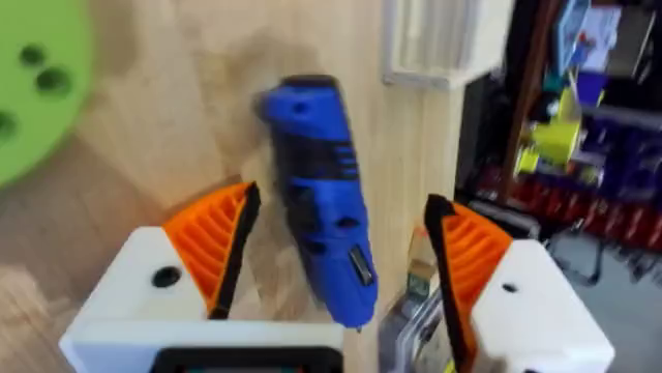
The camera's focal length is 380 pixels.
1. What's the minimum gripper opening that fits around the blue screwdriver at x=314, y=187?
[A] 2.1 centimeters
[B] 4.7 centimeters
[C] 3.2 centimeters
[B]
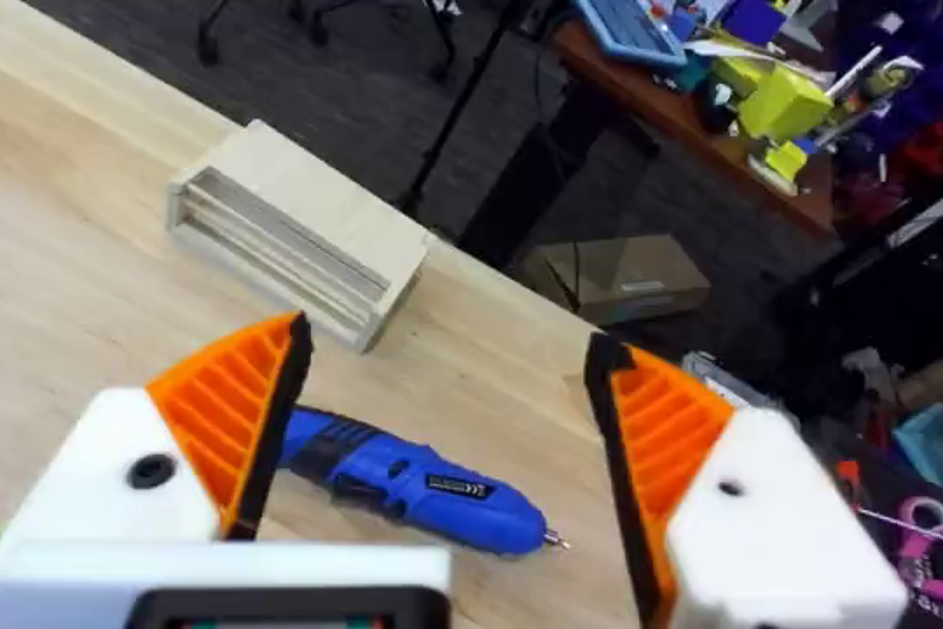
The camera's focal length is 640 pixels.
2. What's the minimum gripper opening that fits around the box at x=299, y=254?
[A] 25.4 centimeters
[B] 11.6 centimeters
[B]
